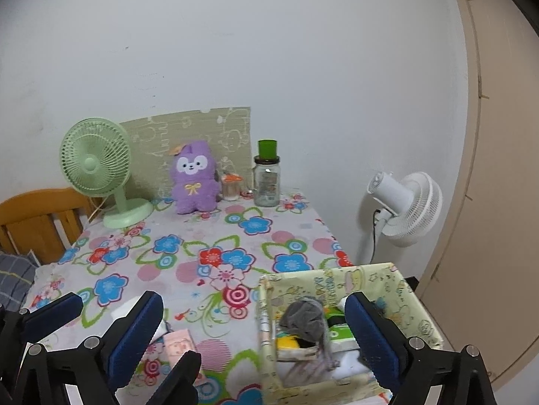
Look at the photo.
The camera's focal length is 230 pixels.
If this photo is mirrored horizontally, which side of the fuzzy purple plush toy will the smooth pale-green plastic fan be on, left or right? Right
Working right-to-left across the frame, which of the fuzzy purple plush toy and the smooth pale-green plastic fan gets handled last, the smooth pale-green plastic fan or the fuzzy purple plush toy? The smooth pale-green plastic fan
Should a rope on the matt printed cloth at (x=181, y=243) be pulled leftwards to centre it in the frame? No
